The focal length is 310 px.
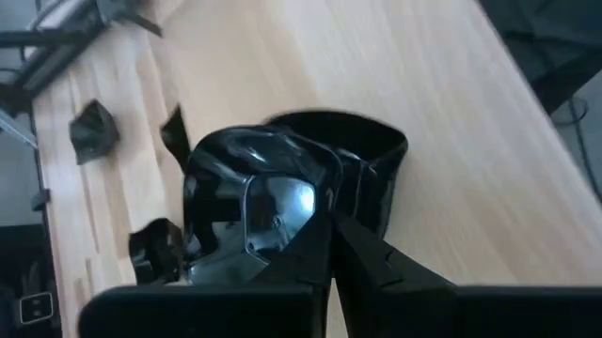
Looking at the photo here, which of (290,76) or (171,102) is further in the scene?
(171,102)

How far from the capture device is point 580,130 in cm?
88.5

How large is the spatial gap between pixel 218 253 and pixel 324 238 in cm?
5.9

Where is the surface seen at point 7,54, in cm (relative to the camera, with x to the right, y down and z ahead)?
(-63.1, -25.3, 64.2)

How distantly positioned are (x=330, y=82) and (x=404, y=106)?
46 mm

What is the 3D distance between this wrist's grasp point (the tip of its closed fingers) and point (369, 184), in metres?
0.03

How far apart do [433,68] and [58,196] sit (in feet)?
2.28

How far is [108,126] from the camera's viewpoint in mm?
490

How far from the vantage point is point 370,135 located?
14.2 centimetres

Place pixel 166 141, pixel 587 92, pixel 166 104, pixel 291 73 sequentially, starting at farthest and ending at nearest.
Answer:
1. pixel 587 92
2. pixel 166 104
3. pixel 166 141
4. pixel 291 73

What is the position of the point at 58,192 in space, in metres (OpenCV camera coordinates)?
(-0.473, 0.036, 0.581)

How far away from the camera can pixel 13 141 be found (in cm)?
65.0

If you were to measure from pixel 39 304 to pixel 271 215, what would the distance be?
657mm

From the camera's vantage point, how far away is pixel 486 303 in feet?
0.11

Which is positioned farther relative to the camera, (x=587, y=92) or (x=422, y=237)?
(x=587, y=92)

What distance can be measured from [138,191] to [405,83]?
45.3 centimetres

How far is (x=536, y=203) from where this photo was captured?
0.423 feet

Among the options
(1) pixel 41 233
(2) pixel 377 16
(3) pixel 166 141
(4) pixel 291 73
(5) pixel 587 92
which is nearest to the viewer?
(2) pixel 377 16

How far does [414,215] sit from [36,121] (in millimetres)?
804

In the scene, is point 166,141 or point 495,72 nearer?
point 495,72

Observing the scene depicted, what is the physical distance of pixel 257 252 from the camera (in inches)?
4.62

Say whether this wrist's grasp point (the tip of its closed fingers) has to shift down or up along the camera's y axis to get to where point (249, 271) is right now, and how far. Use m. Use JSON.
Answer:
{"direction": "down", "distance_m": 0.019}

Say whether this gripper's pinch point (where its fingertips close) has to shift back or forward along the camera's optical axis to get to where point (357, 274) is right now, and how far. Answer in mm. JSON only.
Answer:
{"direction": "back", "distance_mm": 37}

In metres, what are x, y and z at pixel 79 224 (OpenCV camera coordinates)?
(-0.404, 0.093, 0.541)

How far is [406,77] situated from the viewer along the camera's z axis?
15.8cm

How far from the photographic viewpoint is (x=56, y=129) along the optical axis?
1.969ft

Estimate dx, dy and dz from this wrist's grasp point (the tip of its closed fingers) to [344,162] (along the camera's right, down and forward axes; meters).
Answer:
(0.006, -0.023, 0.012)
